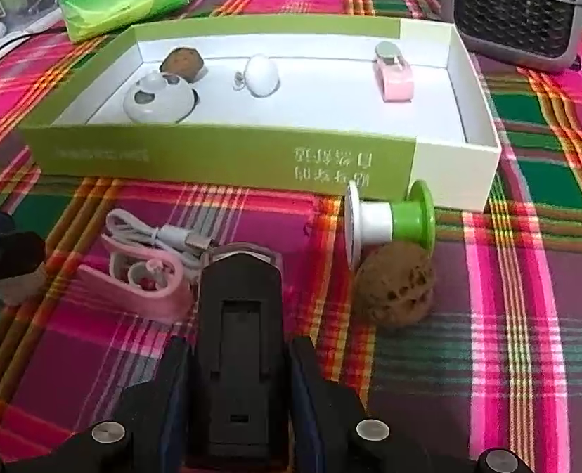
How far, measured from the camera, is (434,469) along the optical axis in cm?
7.2

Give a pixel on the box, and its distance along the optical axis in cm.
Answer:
[223,159], 19.2 cm

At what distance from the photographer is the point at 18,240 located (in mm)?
144

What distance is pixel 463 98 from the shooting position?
0.752 ft

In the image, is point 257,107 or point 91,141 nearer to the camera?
point 91,141

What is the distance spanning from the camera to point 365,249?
0.156 metres

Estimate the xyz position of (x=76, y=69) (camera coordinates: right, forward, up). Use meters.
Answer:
(-0.189, 0.333, 0.153)

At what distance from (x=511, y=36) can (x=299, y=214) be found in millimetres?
229

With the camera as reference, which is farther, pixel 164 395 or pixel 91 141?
pixel 91 141

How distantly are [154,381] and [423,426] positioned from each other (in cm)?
8.6

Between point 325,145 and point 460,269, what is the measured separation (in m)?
0.075

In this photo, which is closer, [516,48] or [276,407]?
[276,407]

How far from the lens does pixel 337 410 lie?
0.287 feet

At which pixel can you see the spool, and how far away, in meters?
(389,219), 0.154 meters

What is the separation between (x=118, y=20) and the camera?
1.237ft

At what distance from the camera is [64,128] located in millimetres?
194

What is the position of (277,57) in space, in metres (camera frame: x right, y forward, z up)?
(-0.007, 0.297, 0.130)

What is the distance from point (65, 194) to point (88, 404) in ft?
0.417

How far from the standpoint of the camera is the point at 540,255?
0.554ft
